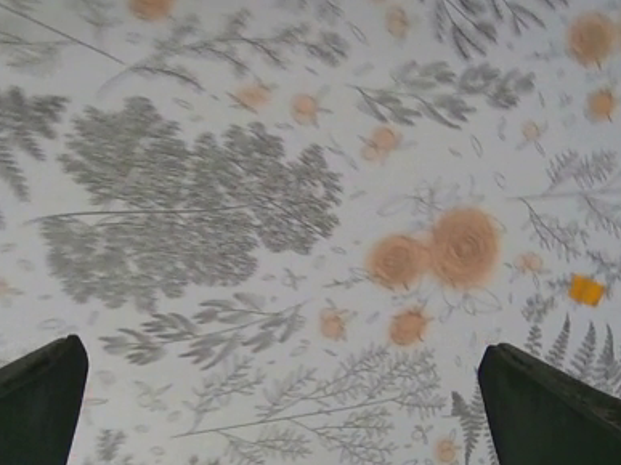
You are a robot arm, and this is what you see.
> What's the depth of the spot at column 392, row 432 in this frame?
36.3 cm
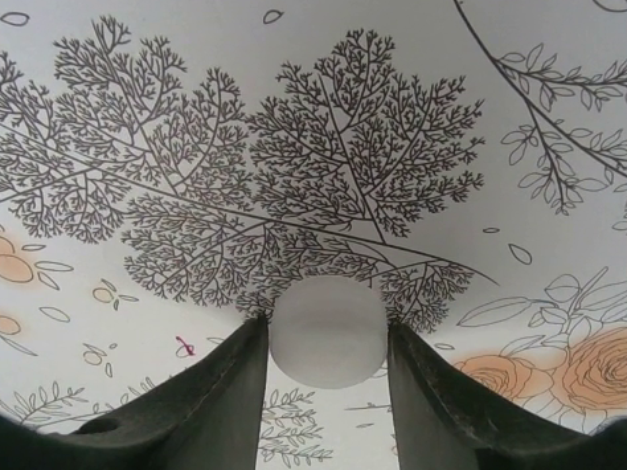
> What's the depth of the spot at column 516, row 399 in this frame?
16.3 cm
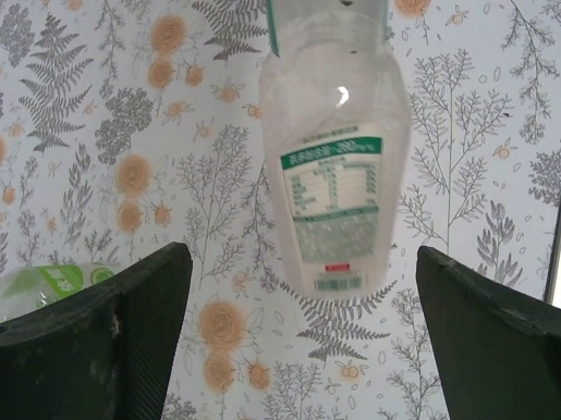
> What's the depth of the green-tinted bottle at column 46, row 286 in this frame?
33.2 cm
